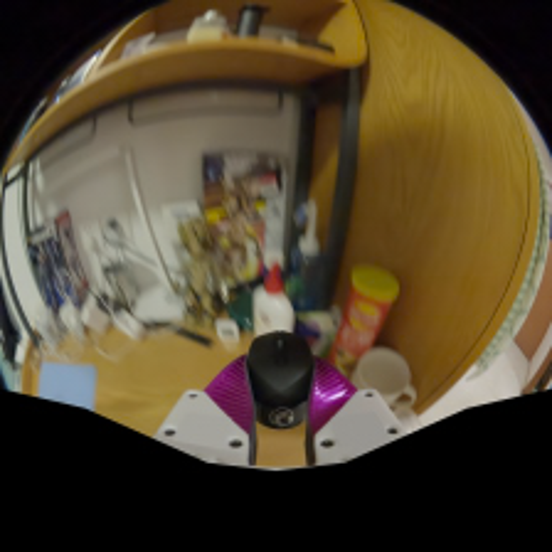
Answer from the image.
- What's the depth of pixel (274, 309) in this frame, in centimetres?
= 33.8
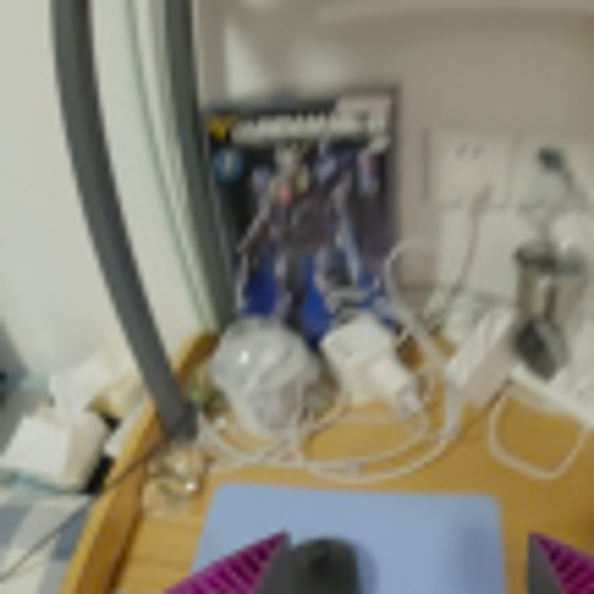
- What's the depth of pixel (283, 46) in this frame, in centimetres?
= 47.6
